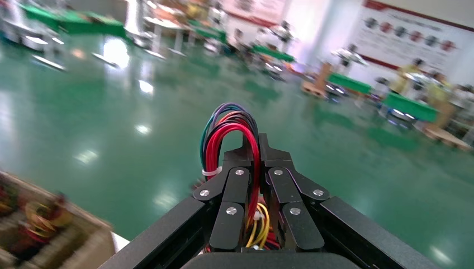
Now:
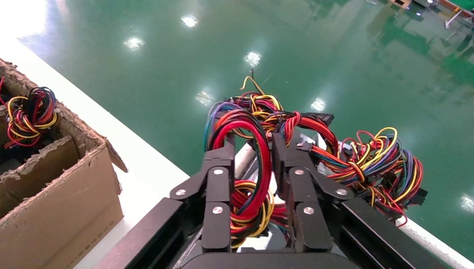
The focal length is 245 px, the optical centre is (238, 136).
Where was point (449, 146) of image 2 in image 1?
[395, 199]
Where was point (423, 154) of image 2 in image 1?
[378, 210]
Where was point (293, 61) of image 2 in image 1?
hidden
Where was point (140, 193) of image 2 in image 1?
out of view
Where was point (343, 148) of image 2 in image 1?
hidden
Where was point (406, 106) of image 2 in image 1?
[350, 171]
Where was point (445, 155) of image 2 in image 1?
[396, 207]
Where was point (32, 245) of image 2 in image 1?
out of view
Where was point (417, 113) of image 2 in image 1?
[361, 176]
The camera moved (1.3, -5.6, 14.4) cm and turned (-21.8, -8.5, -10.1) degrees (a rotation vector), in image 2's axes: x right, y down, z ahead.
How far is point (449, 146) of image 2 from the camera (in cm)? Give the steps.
Same point in image 1: (395, 199)
Lens distortion: small
With the camera's turn undone = (395, 199) rotated by (21.8, 8.5, 10.1) degrees = (436, 138)
Parallax in x = 436 - 449 = -13 px
Pixels from centre = 436 - 238 = 198 px
Depth = (focal length * move right - pixels from centre * move ahead) / parallax = (245 * 1.3 - 198 * 14.4) / (-13) = (318.5 - 2851.2) / (-13) = -2532.7 / (-13) = 194.8 cm
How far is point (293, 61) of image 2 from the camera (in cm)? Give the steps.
Same point in image 1: hidden, so can't triangulate
Depth ≈ 208.5 cm
